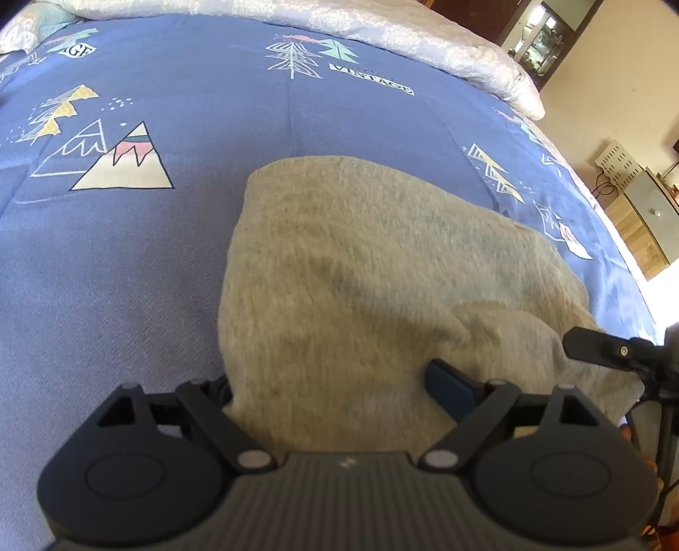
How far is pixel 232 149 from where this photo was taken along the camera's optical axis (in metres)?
0.23

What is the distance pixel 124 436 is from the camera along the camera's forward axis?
0.188ft

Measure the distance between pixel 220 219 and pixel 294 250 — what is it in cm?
9.4

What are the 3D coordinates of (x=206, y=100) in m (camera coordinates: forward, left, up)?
(0.262, 0.148, 0.200)

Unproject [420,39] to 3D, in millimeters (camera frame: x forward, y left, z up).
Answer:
(601, -186, 645)

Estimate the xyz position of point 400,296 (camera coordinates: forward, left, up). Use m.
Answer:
(0.132, -0.022, -0.002)

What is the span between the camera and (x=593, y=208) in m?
0.56

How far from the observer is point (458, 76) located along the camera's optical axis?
71.2 cm

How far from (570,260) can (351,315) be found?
39.0 cm

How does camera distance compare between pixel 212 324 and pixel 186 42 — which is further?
pixel 186 42

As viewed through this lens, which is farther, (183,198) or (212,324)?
(183,198)

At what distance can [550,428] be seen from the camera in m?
0.06

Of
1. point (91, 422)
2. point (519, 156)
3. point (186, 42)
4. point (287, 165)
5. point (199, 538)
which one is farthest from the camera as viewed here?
point (519, 156)

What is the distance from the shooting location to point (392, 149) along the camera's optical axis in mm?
321

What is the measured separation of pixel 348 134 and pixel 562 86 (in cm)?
213.4

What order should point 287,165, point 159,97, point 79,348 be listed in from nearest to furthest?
point 79,348
point 287,165
point 159,97

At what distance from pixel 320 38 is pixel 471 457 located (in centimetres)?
75.6

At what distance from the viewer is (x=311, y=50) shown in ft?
1.49

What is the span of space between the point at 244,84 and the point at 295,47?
9.37 inches

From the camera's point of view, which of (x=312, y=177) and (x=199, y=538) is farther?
(x=312, y=177)

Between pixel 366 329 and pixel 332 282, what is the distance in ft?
0.07

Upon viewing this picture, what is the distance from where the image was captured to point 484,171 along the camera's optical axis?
1.281 feet

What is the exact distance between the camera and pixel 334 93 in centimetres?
36.2
